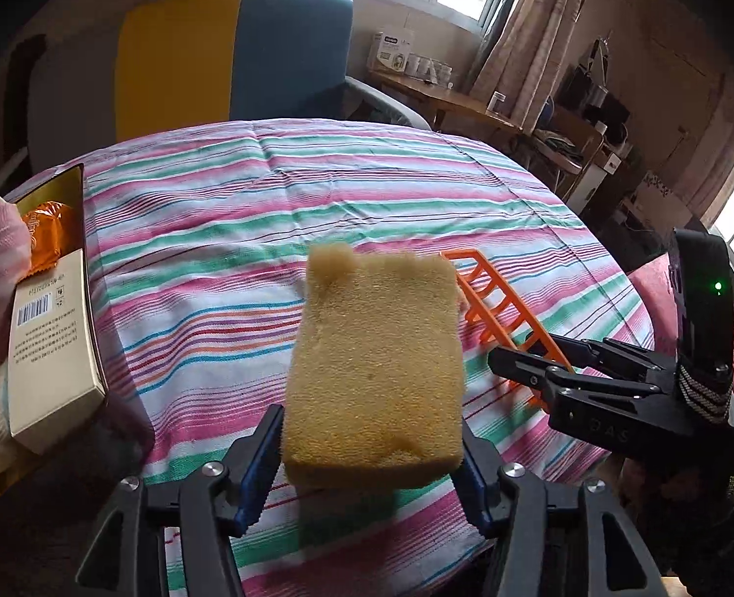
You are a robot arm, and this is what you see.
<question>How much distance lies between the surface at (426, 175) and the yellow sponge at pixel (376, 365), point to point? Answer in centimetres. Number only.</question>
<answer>35.1</answer>
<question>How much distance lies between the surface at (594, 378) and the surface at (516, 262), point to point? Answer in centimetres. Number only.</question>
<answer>19.5</answer>
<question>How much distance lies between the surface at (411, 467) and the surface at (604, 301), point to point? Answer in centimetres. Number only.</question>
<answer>38.1</answer>
